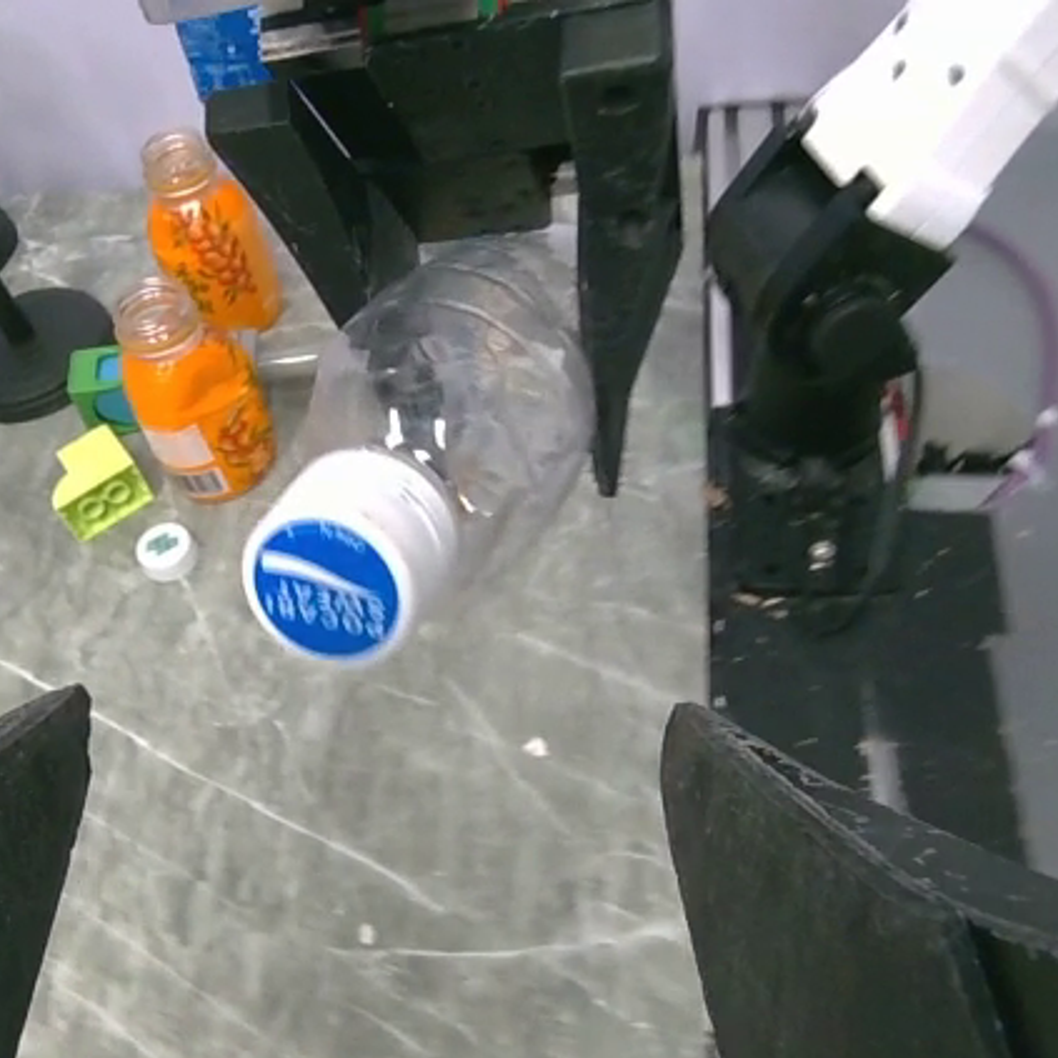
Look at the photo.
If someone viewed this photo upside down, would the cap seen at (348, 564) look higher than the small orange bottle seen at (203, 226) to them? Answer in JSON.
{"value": "yes"}
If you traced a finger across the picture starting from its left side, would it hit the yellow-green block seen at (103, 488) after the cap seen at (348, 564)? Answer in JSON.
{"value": "no"}
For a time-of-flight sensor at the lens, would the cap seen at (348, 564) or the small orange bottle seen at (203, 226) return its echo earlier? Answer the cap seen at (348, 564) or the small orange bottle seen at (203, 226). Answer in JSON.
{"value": "the cap"}
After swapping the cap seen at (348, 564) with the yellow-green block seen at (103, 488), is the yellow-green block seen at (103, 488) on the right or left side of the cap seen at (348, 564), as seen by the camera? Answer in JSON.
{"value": "right"}
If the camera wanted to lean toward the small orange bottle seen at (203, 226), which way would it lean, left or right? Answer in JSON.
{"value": "left"}
